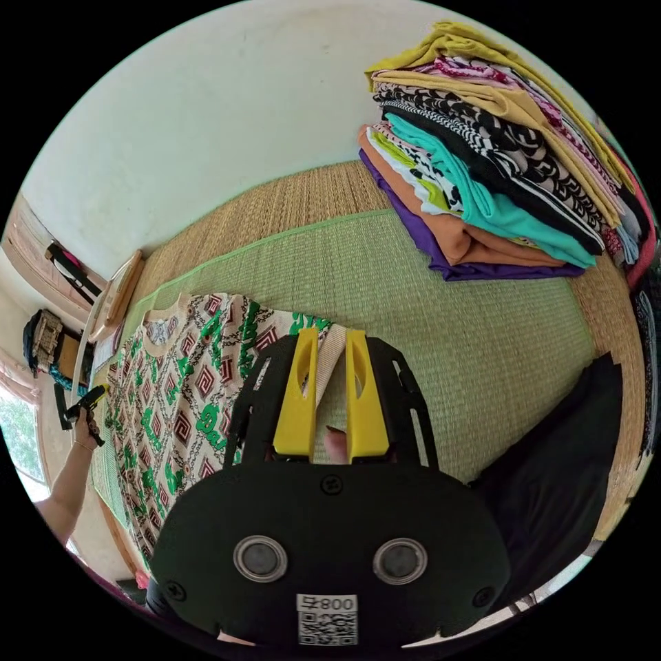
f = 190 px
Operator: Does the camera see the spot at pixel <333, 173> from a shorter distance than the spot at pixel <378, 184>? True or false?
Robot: False
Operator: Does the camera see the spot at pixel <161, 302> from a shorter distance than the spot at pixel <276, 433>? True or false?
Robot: False
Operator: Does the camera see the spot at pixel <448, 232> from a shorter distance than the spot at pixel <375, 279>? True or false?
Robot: True
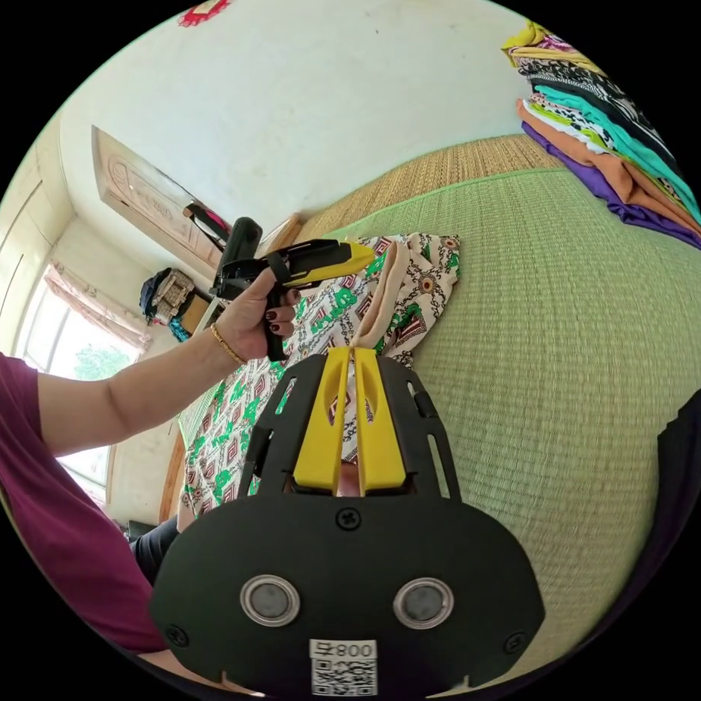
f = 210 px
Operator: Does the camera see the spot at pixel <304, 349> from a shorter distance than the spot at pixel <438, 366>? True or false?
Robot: False
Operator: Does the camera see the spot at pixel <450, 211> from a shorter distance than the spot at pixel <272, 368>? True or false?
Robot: True
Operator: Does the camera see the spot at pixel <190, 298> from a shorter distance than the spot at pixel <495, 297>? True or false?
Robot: False
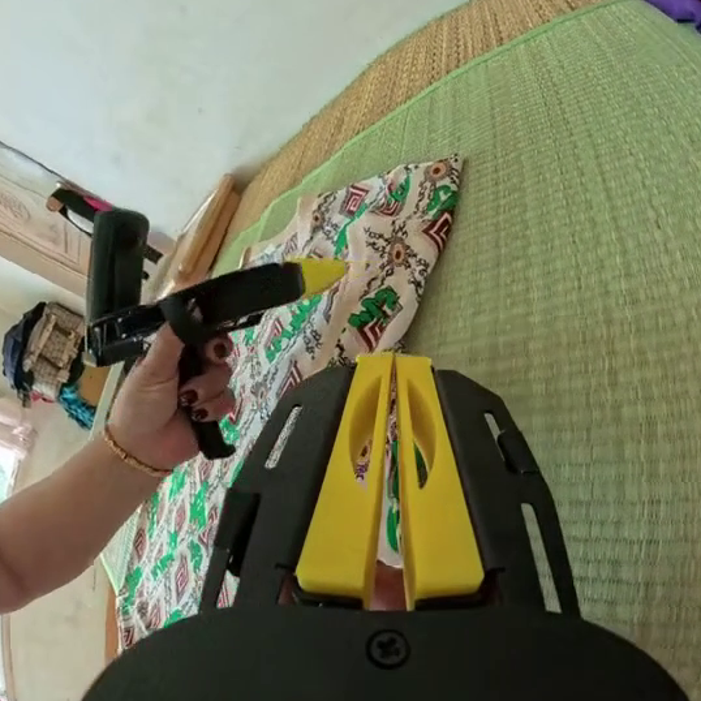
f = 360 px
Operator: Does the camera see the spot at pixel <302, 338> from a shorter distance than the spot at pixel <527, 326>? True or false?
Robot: False
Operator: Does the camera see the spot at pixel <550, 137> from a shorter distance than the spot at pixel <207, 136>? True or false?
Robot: True
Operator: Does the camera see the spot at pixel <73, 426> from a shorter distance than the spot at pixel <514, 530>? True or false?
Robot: False
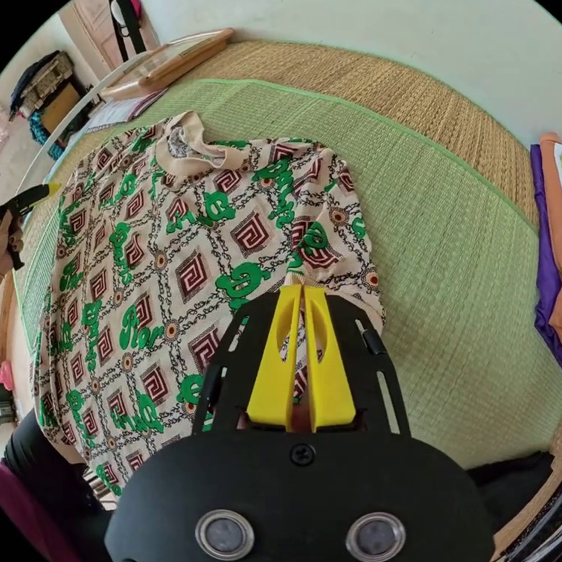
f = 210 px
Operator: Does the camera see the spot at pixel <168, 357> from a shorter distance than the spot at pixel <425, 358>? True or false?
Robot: False
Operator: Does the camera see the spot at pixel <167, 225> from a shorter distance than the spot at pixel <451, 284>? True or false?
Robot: False
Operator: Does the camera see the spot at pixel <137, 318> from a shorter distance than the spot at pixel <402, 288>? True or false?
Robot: False
